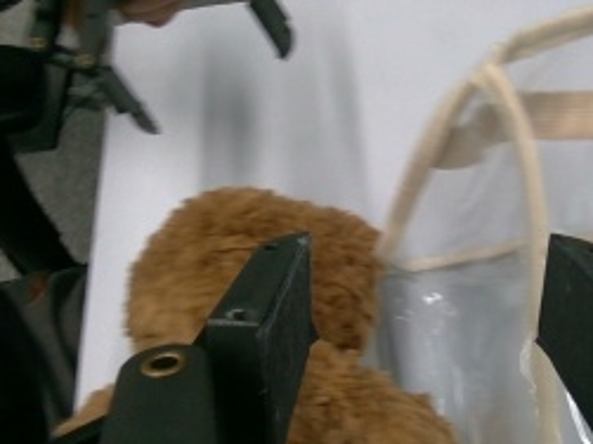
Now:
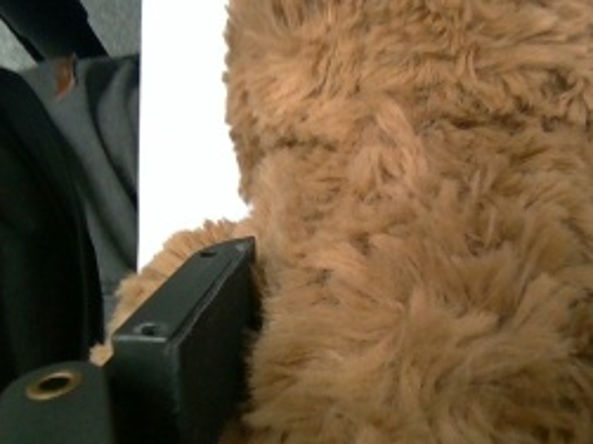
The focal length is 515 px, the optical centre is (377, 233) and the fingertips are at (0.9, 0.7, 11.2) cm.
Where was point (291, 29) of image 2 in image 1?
[151, 282]
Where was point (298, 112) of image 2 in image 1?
[153, 321]
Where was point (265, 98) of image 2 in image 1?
[140, 314]
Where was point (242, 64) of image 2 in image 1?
[132, 298]
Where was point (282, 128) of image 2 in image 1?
[146, 329]
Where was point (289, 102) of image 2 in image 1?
[149, 316]
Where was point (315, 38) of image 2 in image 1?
[160, 287]
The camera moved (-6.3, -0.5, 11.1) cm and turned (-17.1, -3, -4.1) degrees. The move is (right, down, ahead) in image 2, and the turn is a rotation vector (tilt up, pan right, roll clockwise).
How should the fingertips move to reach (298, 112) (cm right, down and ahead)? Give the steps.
Match in image 1: (153, 321)
Lens distortion: small
Corrected for the turn = (153, 321) rotated by (17.1, 3, 4.1) degrees = (185, 151)
Disparity in x = 185 - 298 = -113 px
Pixels from centre = 185 - 377 = -192 px
Depth = (focal length * move right - pixels from centre * move ahead) / disparity = (515 * (-6.3) - (-192) * 11.1) / (-113) = (-3244.5 - (-2131.2)) / (-113) = -1113.3 / (-113) = 9.9 cm
Right of the camera = (x - centre x) * depth / focal length = (298 - 377) * 9.9 / 515 = -1.5 cm
Down from the camera = (y - centre y) * depth / focal length = (112 - 233) * 9.9 / 515 = -2.3 cm
From the fingertips = (right, down, depth) - fingertips = (-1.5, -2.3, 9.9) - (0.9, 0.7, 11.2) = (-2.4, -3.0, -1.3) cm
Between the fingers? no
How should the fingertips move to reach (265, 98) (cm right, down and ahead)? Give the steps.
Match in image 1: (140, 314)
Lens distortion: small
Corrected for the turn = (140, 314) rotated by (17.1, 3, 4.1) degrees = (172, 143)
Disparity in x = 172 - 265 = -93 px
Pixels from centre = 172 - 377 = -205 px
Depth = (focal length * move right - pixels from centre * move ahead) / disparity = (515 * (-6.3) - (-205) * 11.1) / (-93) = (-3244.5 - (-2275.5)) / (-93) = -969 / (-93) = 10.4 cm
Right of the camera = (x - centre x) * depth / focal length = (265 - 377) * 10.4 / 515 = -2.3 cm
Down from the camera = (y - centre y) * depth / focal length = (98 - 233) * 10.4 / 515 = -2.7 cm
From the fingertips = (right, down, depth) - fingertips = (-2.3, -2.7, 10.4) - (0.9, 0.7, 11.2) = (-3.2, -3.4, -0.8) cm
Between the fingers? no
